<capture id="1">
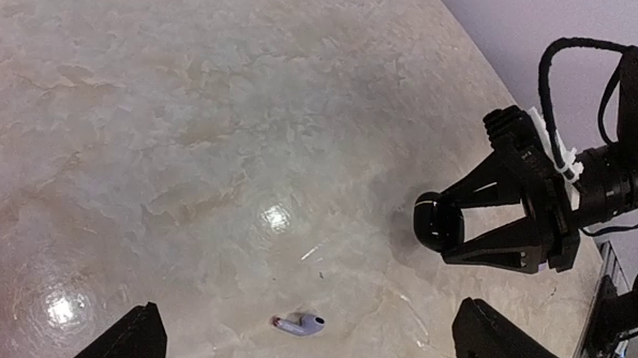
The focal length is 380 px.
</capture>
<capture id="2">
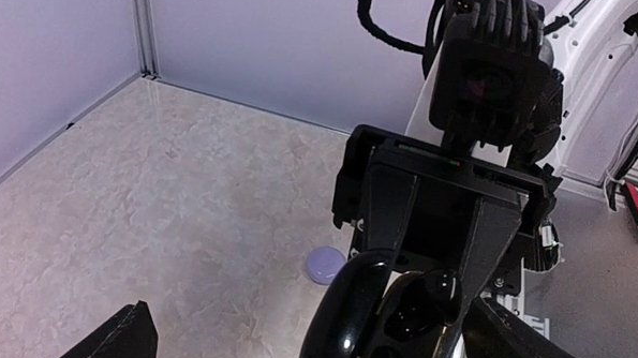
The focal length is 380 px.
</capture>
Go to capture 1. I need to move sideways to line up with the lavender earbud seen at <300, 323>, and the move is 0.3 cm to the left.
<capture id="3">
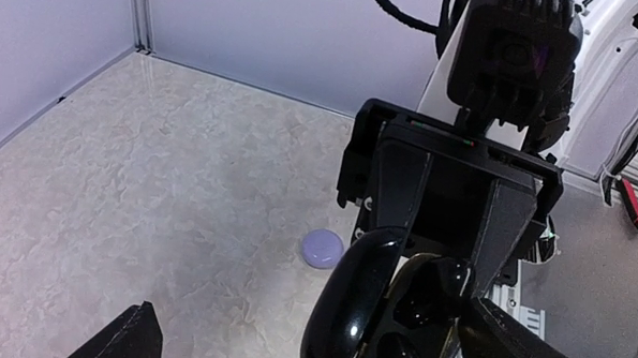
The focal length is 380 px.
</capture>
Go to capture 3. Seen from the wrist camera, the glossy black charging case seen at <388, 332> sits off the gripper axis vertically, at 0.3 cm down.
